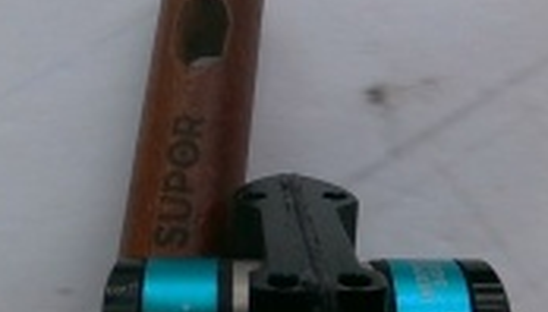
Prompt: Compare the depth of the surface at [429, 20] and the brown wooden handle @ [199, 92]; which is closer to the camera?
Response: the brown wooden handle @ [199, 92]

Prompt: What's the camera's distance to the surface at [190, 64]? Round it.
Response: 10 cm

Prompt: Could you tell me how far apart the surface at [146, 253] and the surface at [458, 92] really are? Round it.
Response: 7 cm

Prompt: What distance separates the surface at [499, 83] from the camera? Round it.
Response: 13 cm

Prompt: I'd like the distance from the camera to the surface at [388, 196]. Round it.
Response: 12 cm

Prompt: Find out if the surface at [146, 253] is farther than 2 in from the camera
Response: yes

